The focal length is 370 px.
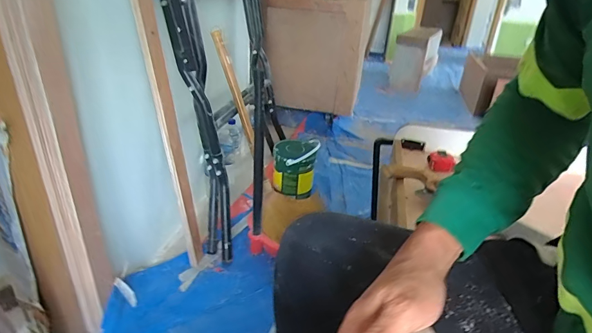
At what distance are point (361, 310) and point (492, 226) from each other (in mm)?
165

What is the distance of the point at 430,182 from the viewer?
0.840 metres

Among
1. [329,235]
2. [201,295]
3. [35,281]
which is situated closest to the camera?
[329,235]

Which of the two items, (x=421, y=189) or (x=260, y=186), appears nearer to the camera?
(x=421, y=189)

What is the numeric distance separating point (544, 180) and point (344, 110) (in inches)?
69.32

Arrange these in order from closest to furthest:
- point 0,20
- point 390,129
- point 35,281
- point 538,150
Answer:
point 538,150 < point 0,20 < point 35,281 < point 390,129

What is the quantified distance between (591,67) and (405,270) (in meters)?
0.203

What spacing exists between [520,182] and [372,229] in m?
0.183

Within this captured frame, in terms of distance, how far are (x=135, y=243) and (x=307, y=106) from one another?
1205mm

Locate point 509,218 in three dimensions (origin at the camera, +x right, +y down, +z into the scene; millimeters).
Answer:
(218, 53, 376)

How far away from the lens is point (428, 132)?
108.6cm

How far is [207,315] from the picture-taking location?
3.170ft

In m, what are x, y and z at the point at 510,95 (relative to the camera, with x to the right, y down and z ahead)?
(0.237, -0.079, 0.409)

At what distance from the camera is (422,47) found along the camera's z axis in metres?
2.695

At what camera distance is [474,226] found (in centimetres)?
36.0

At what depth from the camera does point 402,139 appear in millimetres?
1081

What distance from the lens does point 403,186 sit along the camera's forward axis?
0.862 meters

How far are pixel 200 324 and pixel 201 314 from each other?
32 millimetres

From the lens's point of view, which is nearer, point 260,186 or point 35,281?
point 35,281

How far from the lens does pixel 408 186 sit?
855 mm

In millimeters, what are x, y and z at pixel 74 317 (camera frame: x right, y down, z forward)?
(-482, 328, 804)

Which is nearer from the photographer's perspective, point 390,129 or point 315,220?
point 315,220

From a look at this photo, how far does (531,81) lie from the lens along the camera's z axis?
36.0cm
